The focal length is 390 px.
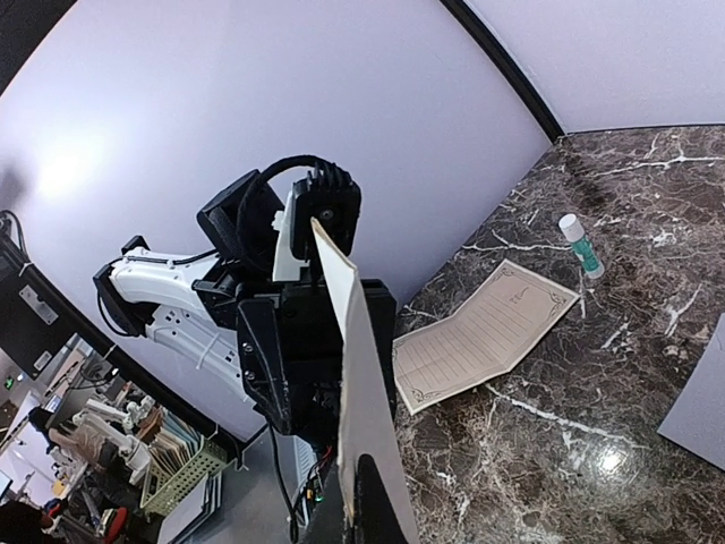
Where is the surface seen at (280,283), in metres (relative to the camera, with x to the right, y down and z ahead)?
(-0.052, 0.008, 0.277)

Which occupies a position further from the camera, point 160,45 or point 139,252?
point 160,45

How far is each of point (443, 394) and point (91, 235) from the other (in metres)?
0.68

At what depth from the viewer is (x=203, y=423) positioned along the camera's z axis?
75.0 centimetres

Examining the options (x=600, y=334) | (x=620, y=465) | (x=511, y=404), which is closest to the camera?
(x=620, y=465)

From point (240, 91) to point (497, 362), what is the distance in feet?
2.02

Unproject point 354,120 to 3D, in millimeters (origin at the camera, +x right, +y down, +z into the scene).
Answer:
(4, -285, 691)

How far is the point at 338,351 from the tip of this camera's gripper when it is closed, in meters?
0.17

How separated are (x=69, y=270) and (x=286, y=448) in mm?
550

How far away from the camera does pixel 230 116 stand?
644 mm

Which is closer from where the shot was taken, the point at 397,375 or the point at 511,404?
the point at 511,404

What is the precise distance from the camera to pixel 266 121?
66.0cm

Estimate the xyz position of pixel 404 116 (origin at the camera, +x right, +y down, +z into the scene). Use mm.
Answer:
(103, -304, 709)

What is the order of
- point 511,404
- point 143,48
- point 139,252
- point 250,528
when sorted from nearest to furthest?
point 511,404 → point 139,252 → point 250,528 → point 143,48

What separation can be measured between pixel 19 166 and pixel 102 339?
1.314 ft

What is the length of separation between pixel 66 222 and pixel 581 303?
0.87 m

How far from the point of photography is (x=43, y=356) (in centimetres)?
67.6

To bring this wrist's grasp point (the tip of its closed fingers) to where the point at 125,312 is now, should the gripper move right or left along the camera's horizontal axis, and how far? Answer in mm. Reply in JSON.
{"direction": "left", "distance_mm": 310}

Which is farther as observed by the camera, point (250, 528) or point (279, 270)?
point (250, 528)

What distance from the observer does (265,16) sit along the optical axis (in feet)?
2.02

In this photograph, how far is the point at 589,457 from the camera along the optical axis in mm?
272

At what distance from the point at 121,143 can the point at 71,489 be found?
11.128 ft

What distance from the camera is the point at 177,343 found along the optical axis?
502 millimetres

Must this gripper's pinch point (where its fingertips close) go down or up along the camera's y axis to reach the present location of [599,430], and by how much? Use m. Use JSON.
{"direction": "down", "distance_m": 0.090}

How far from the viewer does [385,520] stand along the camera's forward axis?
0.06m

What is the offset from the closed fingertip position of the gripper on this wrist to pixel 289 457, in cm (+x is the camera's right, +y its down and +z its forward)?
(-11.1, 27.4, 53.7)

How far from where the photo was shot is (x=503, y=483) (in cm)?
32.1
